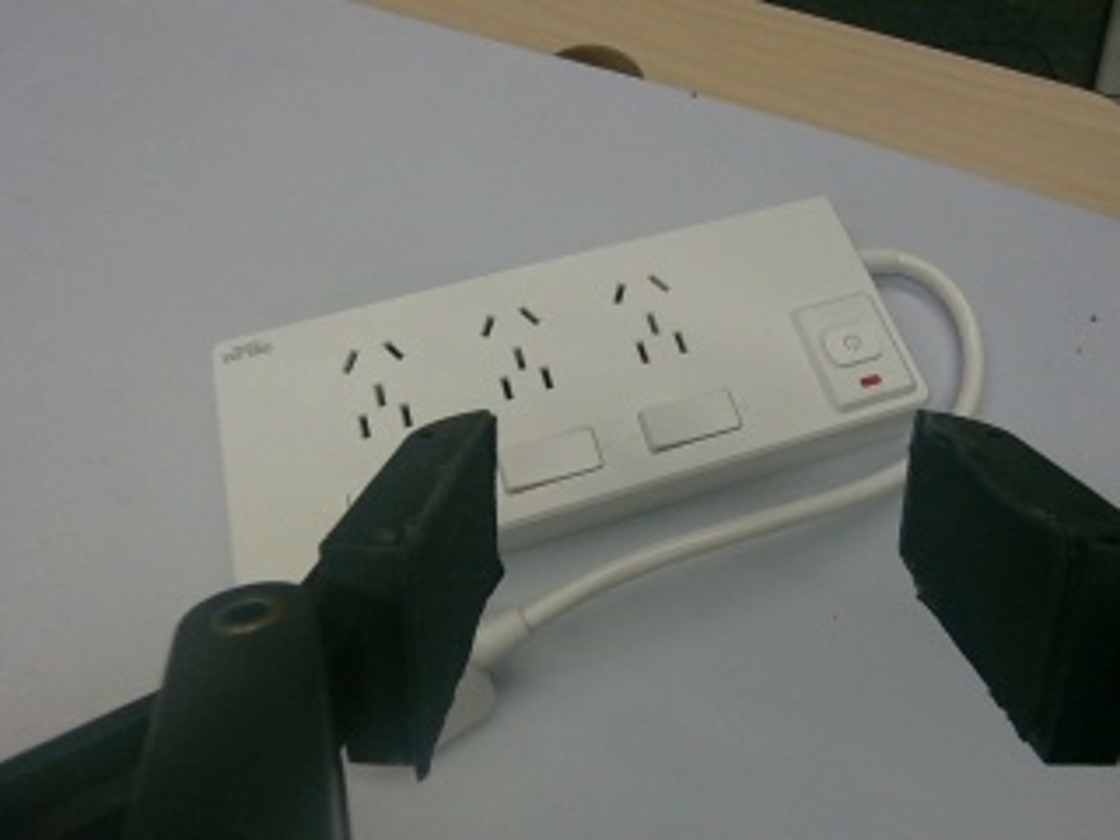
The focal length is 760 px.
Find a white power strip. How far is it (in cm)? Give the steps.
Location: (593, 376)
Edge pixels: (230, 474), (886, 312)
Span in the image = √((886 - 230)² + (474 - 312)²) = 676 px
True span ≈ 20.7 cm
Depth = focal length · true span / span in the image = 760 · 20.7 / 676 = 23.3 cm
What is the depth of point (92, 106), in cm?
31.0
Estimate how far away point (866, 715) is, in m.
0.221
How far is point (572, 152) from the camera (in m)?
0.306
